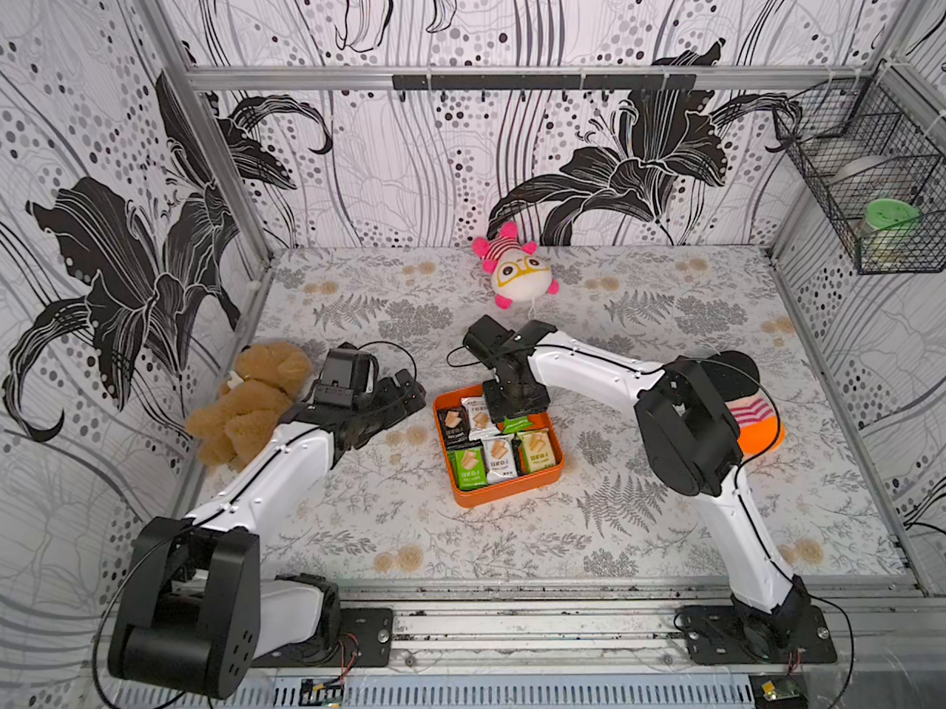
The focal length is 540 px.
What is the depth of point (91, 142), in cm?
74.0
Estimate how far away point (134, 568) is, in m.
0.423
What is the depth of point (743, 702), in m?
0.707
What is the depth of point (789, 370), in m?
1.037
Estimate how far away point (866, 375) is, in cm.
98.9
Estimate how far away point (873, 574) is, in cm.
80.3
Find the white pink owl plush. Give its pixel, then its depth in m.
(517, 273), 1.098 m
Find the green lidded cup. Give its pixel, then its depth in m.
(889, 219), 0.803 m
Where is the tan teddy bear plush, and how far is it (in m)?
(268, 373), 0.930 m
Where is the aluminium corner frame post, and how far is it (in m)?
(205, 129), 0.995 m
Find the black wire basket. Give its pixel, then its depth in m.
(902, 189), 0.826 m
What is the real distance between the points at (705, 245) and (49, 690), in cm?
136.0
